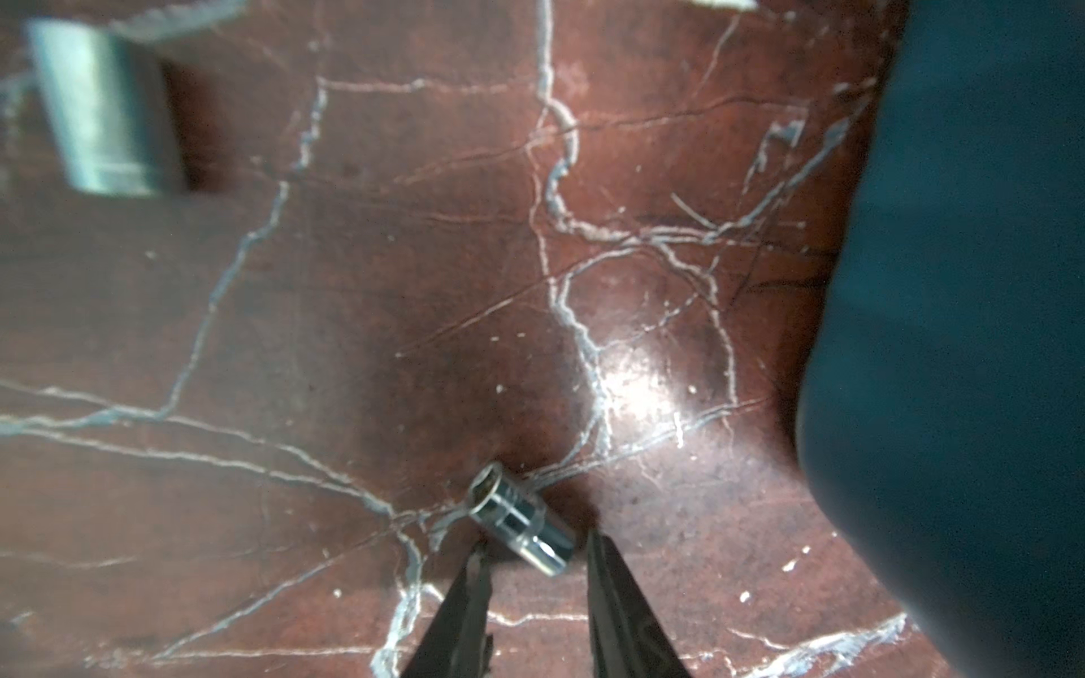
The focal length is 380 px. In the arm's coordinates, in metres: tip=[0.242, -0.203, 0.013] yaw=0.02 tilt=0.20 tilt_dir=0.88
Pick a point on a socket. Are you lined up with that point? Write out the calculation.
Socket: pixel (519, 524)
Where the gripper would land: (542, 553)
Error right in the picture ≈ -0.006 m
Error up in the picture ≈ 0.013 m
Picture right, in the arm's axes = (cos(yaw), sin(yaw)) = (cos(0.02), sin(0.02)) = (1.000, 0.020)
Picture up, in the arm's axes = (-sin(yaw), cos(yaw)) = (-0.020, 1.000)
Move = error right × picture right + error up × picture up = -0.006 × (1.000, 0.020) + 0.013 × (-0.020, 1.000) = (-0.006, 0.013) m
Target = tip + move = (0.242, -0.203) + (-0.006, 0.013) = (0.236, -0.190) m
Distance to move = √((-0.006)² + 0.013²) = 0.014 m
Lined up (within 0.02 m)? 0.014 < 0.02, so yes
